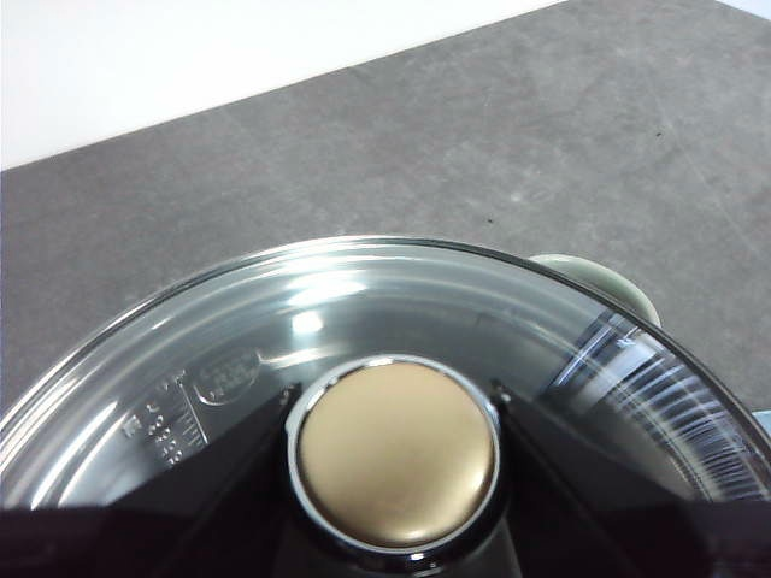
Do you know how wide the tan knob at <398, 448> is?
Looks like 3.5 cm.
